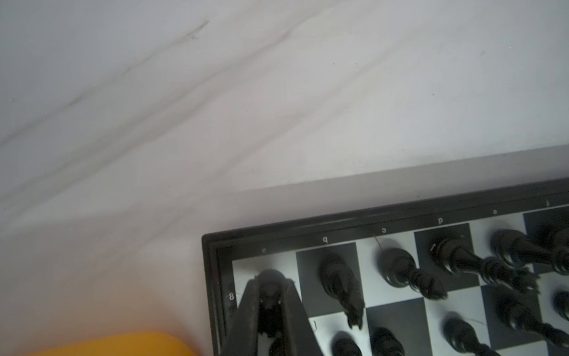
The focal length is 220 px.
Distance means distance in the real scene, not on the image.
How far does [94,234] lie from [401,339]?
0.194 meters

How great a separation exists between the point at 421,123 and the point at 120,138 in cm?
20.5

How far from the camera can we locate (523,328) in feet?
0.439

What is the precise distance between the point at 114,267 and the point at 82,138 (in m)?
0.079

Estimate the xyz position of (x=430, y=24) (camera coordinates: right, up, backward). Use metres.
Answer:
(0.106, 0.105, -0.163)

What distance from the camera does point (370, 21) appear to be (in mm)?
157

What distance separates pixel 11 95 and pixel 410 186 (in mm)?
268

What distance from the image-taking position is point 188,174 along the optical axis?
14.0 centimetres

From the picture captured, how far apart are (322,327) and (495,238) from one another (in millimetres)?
115

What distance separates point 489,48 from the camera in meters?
0.168

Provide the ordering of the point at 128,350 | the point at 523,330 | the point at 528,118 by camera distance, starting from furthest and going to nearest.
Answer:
the point at 528,118, the point at 523,330, the point at 128,350

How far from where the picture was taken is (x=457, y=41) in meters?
0.165

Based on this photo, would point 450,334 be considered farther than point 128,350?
Yes

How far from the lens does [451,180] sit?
0.534ft

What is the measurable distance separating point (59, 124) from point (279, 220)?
0.502 feet

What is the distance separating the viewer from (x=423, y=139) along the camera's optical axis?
161 mm

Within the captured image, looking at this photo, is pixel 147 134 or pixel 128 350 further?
pixel 147 134

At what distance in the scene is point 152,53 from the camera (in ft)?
0.454

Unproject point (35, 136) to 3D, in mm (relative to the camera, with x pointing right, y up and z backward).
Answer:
(-158, 25, -129)

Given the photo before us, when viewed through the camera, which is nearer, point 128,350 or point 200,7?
point 128,350

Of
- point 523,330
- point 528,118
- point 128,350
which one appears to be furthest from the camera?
point 528,118

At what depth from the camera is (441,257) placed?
13.3 cm

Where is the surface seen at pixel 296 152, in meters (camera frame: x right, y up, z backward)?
(0.008, 0.016, -0.150)
